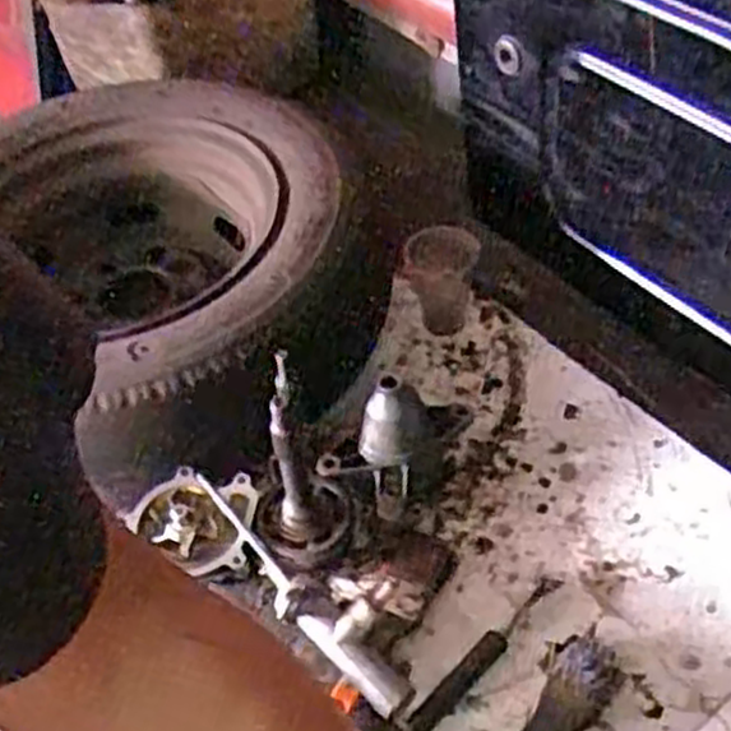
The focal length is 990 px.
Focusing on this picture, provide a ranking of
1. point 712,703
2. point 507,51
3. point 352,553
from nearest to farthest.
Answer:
1. point 712,703
2. point 352,553
3. point 507,51

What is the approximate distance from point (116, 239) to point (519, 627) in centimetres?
63.6

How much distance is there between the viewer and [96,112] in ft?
3.561

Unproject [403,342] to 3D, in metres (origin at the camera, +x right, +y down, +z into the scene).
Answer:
(0.036, -0.021, 0.947)

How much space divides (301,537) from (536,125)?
416 millimetres

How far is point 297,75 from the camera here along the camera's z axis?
1100mm

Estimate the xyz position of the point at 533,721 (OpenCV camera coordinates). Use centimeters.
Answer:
(12.2, 25.8, 70.0)

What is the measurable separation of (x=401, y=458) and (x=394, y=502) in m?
0.036

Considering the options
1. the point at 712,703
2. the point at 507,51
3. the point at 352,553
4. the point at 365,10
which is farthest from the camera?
the point at 365,10

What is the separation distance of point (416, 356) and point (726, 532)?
31.9 centimetres

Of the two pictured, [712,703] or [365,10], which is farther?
[365,10]

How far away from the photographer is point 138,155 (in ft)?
3.523

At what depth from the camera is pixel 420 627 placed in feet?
2.489

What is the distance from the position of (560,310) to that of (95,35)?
0.594 meters

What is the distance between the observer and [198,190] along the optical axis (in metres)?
1.045

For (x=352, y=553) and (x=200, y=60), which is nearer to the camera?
(x=352, y=553)

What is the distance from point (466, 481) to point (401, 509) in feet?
0.265

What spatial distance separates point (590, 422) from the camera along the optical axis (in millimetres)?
877

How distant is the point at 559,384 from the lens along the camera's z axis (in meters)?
0.912

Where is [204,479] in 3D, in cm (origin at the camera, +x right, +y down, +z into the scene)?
(-12.9, 9.1, 78.5)

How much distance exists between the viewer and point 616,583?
0.774m

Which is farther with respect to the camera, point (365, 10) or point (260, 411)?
point (365, 10)

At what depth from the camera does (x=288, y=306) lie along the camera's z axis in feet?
2.747
